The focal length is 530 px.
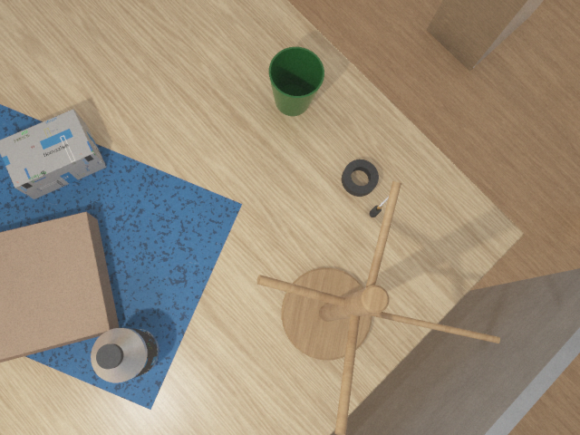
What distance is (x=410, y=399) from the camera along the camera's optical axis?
0.950 meters

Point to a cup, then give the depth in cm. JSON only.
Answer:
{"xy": [295, 79], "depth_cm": 87.9}

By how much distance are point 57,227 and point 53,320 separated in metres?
0.133

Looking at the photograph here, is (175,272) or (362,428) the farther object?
(362,428)

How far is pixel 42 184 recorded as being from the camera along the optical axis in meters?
0.792

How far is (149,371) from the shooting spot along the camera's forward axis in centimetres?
78.0

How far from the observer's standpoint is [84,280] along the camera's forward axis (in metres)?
0.750

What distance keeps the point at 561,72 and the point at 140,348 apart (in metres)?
1.715

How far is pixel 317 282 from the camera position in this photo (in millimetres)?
814

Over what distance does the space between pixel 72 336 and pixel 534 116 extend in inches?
62.83

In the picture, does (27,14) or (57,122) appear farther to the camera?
(27,14)

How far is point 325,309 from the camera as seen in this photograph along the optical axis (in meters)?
0.726

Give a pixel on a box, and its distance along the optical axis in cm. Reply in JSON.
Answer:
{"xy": [51, 155], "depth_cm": 77.4}

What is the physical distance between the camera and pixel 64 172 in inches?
31.19

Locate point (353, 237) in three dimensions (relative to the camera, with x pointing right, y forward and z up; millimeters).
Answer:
(103, 847, -33)

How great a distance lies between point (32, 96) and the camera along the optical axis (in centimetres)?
86.4

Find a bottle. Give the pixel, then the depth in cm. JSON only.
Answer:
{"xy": [124, 354], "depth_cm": 66.2}

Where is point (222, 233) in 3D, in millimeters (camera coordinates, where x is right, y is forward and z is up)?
(-107, 835, -25)

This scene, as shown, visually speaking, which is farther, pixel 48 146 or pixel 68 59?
pixel 68 59

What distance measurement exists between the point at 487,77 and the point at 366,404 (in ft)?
3.906
